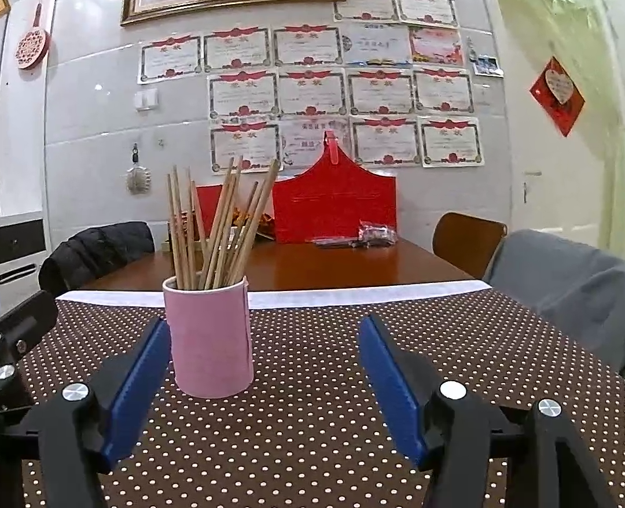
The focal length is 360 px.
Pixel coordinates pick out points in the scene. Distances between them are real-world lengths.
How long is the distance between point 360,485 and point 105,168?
4.852ft

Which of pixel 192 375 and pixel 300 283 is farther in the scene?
pixel 300 283

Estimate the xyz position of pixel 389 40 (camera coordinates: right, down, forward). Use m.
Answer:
(0.334, -0.841, 1.225)

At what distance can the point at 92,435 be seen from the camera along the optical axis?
59 mm

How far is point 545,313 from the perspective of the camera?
51.1 cm

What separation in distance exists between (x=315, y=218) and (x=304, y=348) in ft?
2.55

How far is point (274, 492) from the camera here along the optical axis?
20.0 centimetres

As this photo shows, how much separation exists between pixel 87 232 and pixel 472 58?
5.234ft

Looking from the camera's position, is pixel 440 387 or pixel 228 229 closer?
pixel 440 387

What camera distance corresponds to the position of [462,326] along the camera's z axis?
444 millimetres

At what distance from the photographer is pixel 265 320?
500 millimetres

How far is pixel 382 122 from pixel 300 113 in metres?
0.32

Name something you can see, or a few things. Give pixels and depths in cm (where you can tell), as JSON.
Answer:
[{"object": "grey cover", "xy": [576, 295]}, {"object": "cup", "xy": [212, 338], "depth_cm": 29.8}]

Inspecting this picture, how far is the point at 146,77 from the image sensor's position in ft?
3.96

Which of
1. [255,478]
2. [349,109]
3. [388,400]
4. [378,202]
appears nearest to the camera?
[388,400]

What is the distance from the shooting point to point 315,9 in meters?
1.19

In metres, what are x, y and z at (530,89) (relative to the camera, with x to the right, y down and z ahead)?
(1.112, -0.770, 1.381)

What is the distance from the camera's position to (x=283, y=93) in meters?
1.25
